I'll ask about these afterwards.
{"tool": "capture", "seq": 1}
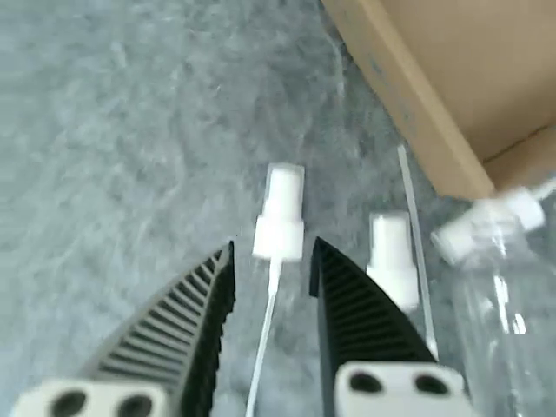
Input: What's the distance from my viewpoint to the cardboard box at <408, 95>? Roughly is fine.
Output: 0.15 m.
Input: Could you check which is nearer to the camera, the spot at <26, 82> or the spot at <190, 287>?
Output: The spot at <190, 287>.
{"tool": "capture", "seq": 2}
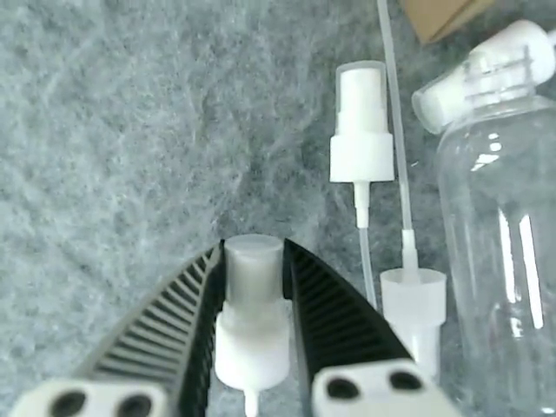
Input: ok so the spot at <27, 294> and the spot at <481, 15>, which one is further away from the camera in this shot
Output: The spot at <27, 294>.
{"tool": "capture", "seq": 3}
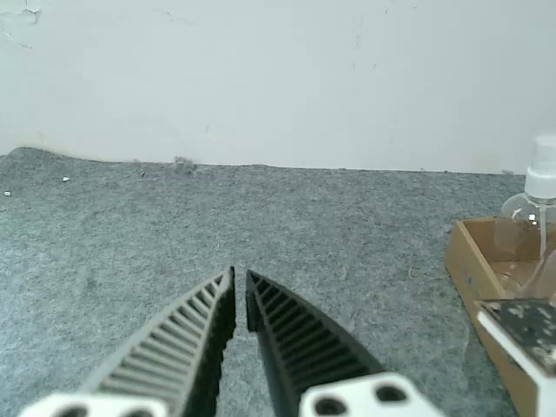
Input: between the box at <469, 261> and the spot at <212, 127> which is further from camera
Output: The spot at <212, 127>.
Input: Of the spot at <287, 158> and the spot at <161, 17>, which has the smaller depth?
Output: The spot at <161, 17>.
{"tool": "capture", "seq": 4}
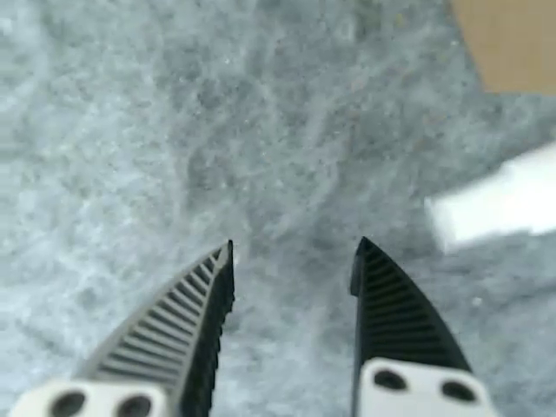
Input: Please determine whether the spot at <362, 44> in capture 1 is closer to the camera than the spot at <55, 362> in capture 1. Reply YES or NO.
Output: YES.
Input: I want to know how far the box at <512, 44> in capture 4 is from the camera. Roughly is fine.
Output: 0.08 m.
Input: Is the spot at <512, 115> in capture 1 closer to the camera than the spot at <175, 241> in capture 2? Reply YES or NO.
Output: NO.
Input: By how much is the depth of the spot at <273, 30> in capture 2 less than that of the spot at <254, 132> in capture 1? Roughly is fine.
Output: 0.05 m.
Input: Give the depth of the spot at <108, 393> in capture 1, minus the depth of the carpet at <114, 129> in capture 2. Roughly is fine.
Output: -0.08 m.
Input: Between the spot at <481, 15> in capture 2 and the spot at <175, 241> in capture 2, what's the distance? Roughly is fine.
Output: 0.14 m.
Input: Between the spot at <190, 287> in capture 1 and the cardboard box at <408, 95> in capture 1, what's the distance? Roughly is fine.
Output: 0.11 m.
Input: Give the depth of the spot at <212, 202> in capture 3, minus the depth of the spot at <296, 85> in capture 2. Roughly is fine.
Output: 0.31 m.
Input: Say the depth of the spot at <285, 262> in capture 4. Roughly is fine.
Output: 0.13 m.
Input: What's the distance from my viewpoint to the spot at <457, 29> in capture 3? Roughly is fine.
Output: 0.40 m.
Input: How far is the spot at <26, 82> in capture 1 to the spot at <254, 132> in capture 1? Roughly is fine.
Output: 0.12 m.
